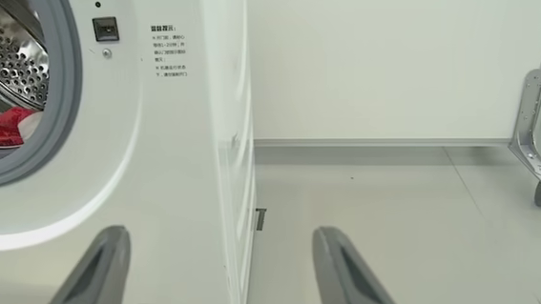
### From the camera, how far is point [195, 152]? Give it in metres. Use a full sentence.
From the viewpoint of this photo, point [195, 152] is 0.456 metres away.

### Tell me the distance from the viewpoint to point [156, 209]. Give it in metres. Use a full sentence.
Along the camera's viewing axis, point [156, 209] is 0.482 metres out.

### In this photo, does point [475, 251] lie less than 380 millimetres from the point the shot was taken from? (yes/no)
no

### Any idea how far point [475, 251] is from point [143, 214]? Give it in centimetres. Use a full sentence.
From point [475, 251] to point [143, 214] it is 64.1 centimetres.

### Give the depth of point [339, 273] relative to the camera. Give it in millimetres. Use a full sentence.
Along the camera's viewing axis, point [339, 273] is 104 millimetres out.

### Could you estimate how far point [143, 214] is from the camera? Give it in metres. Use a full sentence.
Relative to the camera, point [143, 214] sits at a depth of 0.485 metres.

